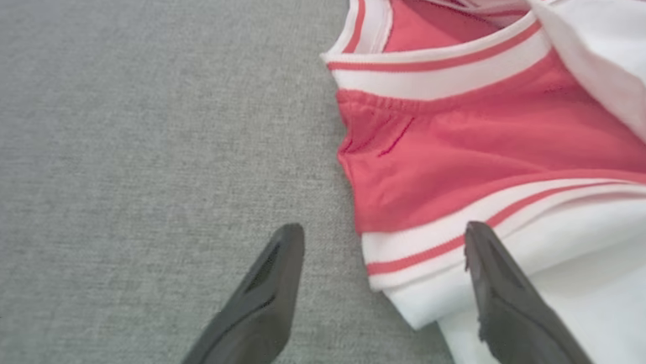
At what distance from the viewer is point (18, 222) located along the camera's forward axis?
0.459 ft

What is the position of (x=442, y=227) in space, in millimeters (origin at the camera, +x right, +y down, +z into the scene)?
(37, 14, 123)

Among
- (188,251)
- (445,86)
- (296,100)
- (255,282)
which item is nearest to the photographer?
(255,282)

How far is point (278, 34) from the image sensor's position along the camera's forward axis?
0.20 metres

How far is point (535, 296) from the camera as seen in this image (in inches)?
2.93

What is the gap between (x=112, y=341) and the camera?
0.12m

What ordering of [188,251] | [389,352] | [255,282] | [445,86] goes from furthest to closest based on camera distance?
[445,86] → [188,251] → [389,352] → [255,282]

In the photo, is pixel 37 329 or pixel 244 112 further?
pixel 244 112

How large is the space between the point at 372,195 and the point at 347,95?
3.9cm

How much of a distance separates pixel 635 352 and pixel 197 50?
0.20 metres

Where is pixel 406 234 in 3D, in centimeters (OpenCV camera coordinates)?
(2.6, 1.6, 12.5)

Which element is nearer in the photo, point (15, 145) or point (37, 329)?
point (37, 329)

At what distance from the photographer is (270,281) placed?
8.4 cm

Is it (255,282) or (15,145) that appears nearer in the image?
(255,282)

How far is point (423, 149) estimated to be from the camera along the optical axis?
14.2 centimetres

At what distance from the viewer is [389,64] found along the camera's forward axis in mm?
152

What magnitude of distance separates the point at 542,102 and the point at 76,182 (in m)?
0.17

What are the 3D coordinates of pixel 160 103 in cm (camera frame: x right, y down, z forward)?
(-6.3, -3.0, 17.2)

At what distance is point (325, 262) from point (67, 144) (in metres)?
0.10

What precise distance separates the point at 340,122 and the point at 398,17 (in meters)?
0.07

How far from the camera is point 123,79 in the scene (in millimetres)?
183

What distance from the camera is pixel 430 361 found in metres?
0.11

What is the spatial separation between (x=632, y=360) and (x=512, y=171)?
0.07 m
